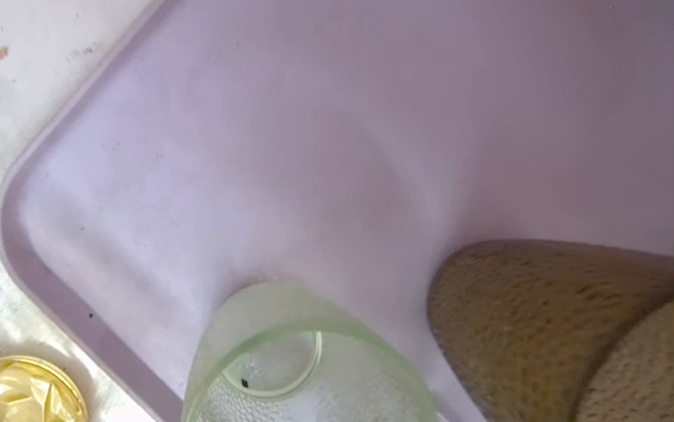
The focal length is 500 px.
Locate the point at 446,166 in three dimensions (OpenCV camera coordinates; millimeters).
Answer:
(41, -17, 227)

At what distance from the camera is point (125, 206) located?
19.1cm

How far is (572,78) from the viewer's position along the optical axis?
236mm

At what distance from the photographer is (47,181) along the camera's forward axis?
0.181 metres

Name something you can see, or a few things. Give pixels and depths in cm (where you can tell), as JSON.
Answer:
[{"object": "tray", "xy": [432, 27], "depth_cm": 21.6}, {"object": "olive-brown glass", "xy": [664, 413]}]

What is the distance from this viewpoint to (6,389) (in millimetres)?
156

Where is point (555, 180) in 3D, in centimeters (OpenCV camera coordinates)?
(8.5, -1.2, 24.1)

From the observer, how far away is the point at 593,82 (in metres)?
0.239

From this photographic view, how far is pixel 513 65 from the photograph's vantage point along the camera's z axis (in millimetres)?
228

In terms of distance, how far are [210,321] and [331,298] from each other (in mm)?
53

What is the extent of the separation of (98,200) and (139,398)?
3.08 inches

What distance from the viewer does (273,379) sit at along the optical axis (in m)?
0.217

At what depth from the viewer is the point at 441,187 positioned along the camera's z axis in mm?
227

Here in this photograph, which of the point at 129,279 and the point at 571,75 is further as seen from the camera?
the point at 571,75

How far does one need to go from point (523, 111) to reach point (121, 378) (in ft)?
0.648

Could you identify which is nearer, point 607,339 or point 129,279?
point 607,339

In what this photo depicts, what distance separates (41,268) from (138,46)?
0.094m

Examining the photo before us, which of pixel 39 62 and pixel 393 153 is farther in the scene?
pixel 393 153
